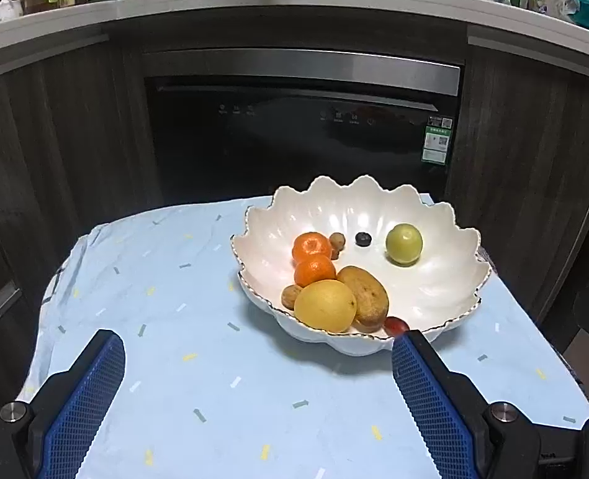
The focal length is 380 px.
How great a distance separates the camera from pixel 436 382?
0.09m

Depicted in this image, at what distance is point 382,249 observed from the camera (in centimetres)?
49.2

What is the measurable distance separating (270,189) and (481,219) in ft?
1.38

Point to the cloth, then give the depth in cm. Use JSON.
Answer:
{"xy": [238, 437], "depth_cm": 28.8}

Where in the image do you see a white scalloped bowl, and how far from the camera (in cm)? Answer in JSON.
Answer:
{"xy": [440, 238], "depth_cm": 46.5}

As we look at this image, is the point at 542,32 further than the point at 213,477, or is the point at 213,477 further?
the point at 542,32

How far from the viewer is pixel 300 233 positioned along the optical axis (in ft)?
1.62

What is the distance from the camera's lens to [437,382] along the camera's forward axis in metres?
0.09

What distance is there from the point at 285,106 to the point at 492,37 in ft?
1.25

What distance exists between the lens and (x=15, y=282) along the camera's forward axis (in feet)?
1.63

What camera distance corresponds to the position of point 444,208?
468 millimetres

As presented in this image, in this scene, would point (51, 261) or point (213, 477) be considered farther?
point (51, 261)

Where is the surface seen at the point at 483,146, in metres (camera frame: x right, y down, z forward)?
(0.330, -0.157, 0.587)

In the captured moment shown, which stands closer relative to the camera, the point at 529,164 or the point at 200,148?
the point at 529,164

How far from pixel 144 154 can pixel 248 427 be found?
64.8 centimetres

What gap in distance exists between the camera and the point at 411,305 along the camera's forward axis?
0.41m

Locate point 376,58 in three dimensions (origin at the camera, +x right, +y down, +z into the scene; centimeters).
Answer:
(13.7, -28.8, 55.2)

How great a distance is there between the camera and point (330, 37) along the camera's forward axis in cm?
55.2

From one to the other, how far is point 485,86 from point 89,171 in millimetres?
720
